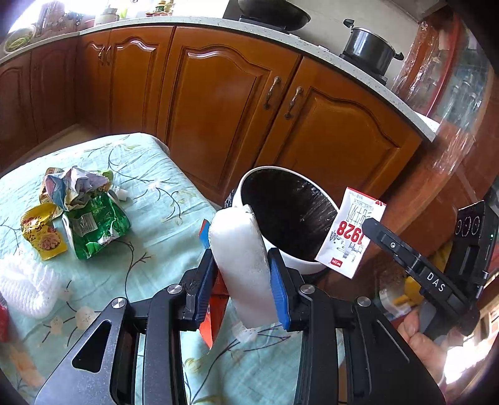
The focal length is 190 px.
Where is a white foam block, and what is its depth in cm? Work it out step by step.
Location: (238, 248)
Edge pixels: (221, 274), (267, 259)
Size in the image = sqrt((267 - 221)**2 + (274 - 259)**2) = 48 px
True size ~ 2.7 cm
Distance = focal length * true size / size in the image = 190 * 2.7 / 48 = 10.7 cm
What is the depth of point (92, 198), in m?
0.176
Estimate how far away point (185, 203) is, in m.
0.259
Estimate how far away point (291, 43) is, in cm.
36.1
